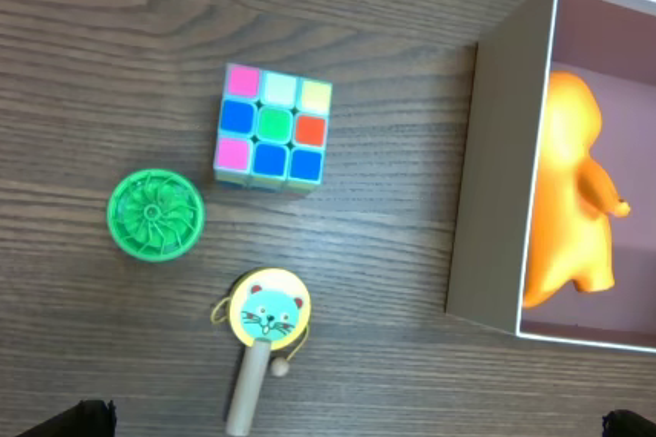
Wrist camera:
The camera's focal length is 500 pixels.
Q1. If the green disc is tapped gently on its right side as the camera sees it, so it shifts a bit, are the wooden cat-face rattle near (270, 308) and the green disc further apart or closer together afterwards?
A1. Further apart.

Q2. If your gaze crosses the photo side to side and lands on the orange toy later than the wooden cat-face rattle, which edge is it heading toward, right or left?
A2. Right.

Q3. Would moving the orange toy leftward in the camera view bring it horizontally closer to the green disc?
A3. Yes.

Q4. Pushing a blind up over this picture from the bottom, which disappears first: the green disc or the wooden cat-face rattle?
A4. The wooden cat-face rattle.

